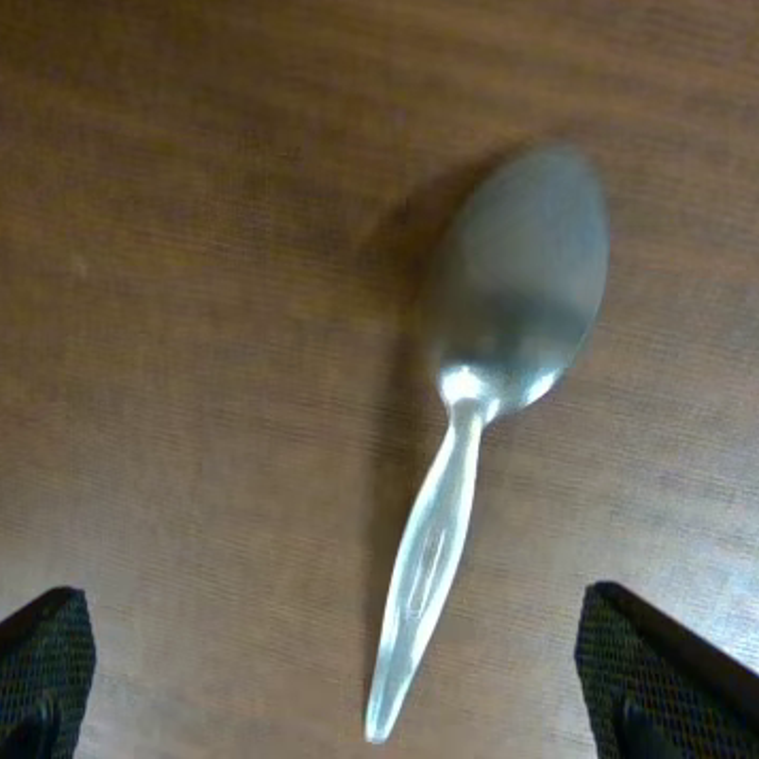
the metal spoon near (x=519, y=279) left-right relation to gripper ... right
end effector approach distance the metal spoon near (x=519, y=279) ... 0.042 m
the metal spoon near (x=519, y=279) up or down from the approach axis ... up
